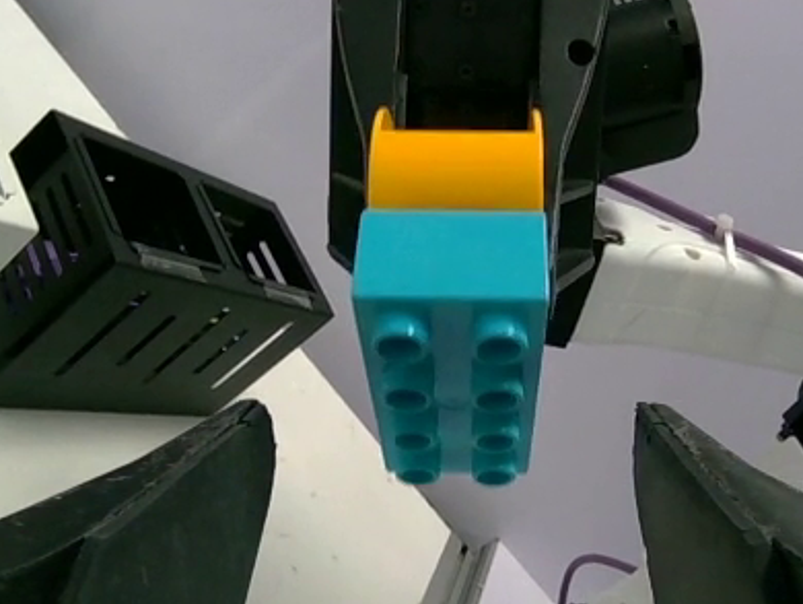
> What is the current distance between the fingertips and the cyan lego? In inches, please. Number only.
1.2
